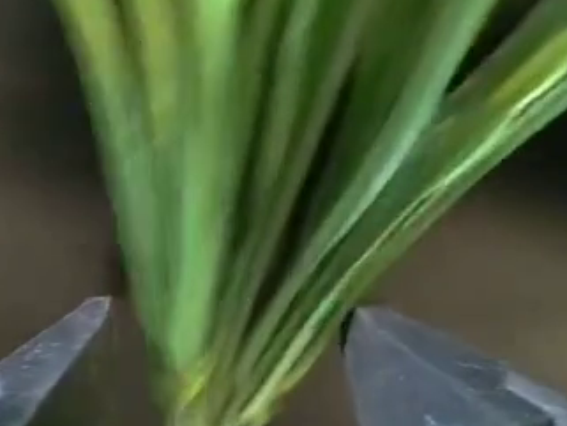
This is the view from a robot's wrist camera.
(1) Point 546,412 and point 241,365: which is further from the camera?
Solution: Point 241,365.
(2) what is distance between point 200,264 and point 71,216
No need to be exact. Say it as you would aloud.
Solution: One inch.
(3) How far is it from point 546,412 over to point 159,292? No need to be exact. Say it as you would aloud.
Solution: Two inches.
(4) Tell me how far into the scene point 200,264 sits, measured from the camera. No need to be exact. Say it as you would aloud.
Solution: Four inches.
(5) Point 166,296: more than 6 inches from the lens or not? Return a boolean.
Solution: False
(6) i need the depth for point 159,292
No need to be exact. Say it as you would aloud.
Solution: Four inches.
